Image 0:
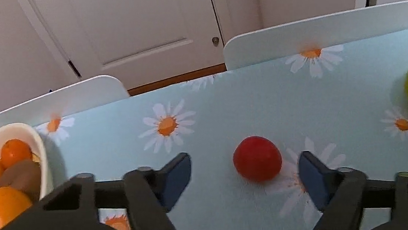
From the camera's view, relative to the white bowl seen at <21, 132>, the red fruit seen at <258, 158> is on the right.
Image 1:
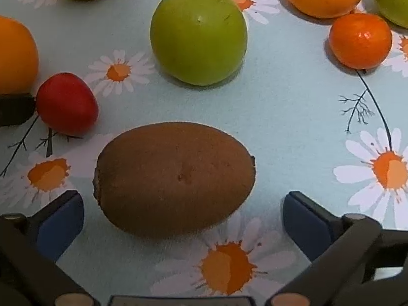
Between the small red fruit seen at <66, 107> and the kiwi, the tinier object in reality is the small red fruit.
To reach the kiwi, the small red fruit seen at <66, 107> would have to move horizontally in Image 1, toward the right.
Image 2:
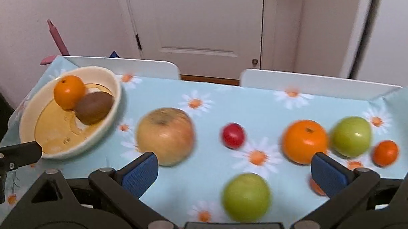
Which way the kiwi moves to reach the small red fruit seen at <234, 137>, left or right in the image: right.
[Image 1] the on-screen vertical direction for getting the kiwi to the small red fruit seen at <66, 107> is up
